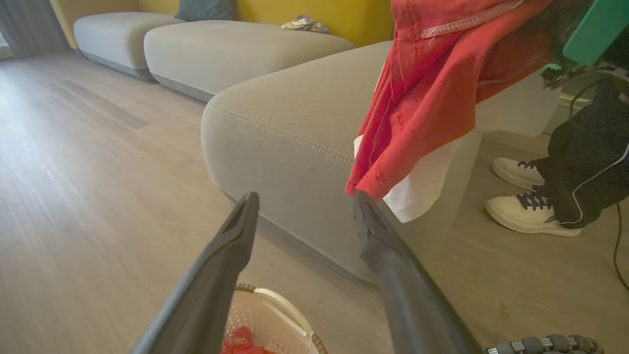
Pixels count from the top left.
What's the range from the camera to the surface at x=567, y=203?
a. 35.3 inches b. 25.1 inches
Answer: b
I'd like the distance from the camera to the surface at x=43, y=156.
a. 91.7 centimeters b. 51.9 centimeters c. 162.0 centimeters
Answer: a
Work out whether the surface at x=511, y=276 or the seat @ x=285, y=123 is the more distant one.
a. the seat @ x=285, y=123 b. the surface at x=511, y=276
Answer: b
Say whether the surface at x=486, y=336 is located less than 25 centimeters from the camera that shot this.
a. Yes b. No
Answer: b
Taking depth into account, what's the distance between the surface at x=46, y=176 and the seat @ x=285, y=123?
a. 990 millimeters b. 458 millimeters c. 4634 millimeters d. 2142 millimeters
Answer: a
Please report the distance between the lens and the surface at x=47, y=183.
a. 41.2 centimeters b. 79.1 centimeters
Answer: b
